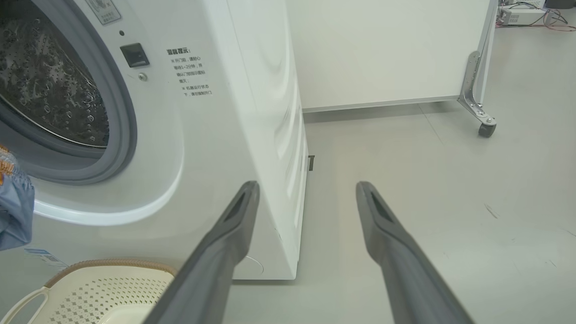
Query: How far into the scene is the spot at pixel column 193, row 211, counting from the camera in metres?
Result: 0.374 m
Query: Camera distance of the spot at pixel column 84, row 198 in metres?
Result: 0.409 m
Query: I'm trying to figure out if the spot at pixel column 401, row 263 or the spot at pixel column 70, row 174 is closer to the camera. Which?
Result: the spot at pixel column 401, row 263
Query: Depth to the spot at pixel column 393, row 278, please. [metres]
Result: 0.068 m
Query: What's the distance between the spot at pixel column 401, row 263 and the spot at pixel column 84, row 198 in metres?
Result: 0.504 m
